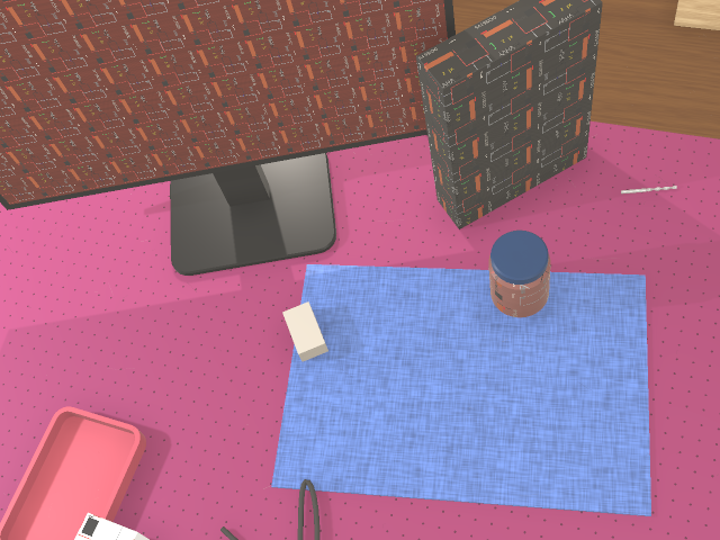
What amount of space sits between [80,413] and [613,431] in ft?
2.048

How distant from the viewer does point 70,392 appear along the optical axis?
3.849 ft

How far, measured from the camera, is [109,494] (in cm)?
109.9

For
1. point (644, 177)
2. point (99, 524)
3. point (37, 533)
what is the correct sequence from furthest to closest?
point (644, 177)
point (37, 533)
point (99, 524)

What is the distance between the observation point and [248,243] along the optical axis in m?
1.224

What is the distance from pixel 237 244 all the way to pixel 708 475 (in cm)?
62.9

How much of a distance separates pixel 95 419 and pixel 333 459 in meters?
0.293

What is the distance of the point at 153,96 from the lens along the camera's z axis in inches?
40.70

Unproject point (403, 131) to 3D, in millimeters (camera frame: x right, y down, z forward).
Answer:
(52, -168, 1137)

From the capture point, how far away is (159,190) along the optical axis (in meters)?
1.299

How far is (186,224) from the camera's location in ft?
4.112

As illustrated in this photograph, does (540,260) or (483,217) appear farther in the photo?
(483,217)

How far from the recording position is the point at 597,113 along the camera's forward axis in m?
2.065

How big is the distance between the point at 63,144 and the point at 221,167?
0.612 feet

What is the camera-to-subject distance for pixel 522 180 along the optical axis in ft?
3.873

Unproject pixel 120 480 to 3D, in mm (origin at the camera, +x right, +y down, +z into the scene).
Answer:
(-275, 243, 1085)
